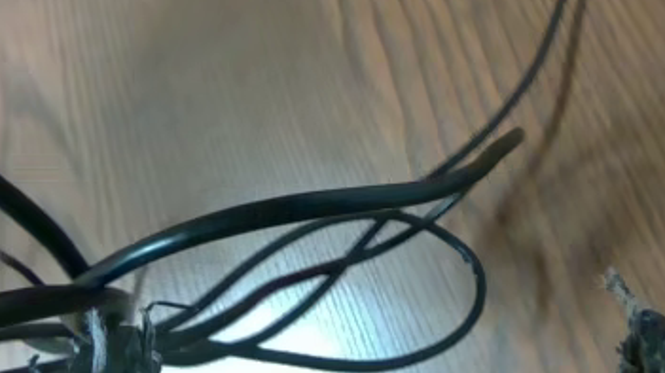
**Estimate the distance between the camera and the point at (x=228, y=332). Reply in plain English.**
The depth at the point at (x=228, y=332) is 33.0 cm.

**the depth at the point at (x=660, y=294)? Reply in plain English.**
Looking through the camera, the point at (x=660, y=294) is about 25.3 cm away.

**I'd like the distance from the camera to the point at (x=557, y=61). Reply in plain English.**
From where the picture was taken, the point at (x=557, y=61) is about 28.4 cm away.

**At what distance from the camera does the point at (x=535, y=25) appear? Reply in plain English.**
The range from the camera to the point at (x=535, y=25) is 29.1 cm.

